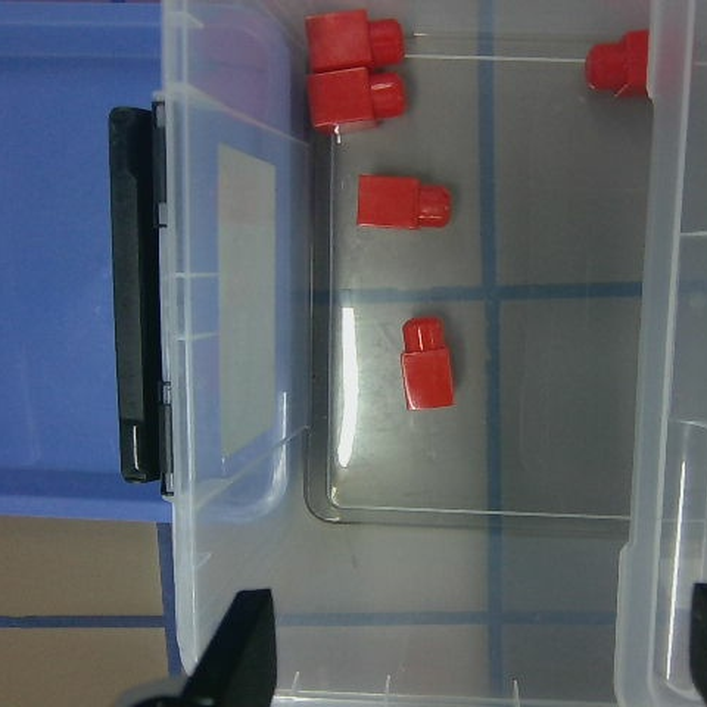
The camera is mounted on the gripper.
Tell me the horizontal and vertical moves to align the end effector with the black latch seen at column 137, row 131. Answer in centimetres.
14.4 cm to the left / 14.1 cm up.
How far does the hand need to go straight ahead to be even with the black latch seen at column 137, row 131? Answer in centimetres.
Approximately 16.4 cm.
